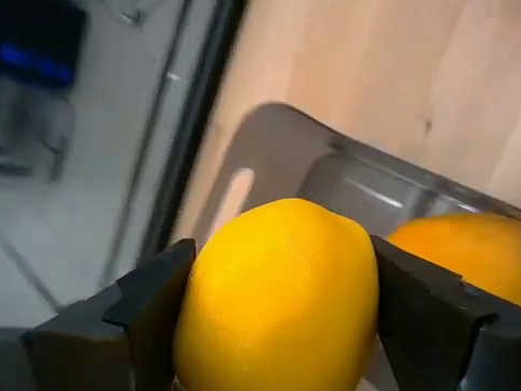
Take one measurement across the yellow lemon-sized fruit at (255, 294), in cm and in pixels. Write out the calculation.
True span ~ 4.7 cm
Opposite edges: (186, 294), (378, 294)
Span in the image = 378 - 186 = 192 px
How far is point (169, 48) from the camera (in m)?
1.64
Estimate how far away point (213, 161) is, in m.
0.30
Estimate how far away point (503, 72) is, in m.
0.18
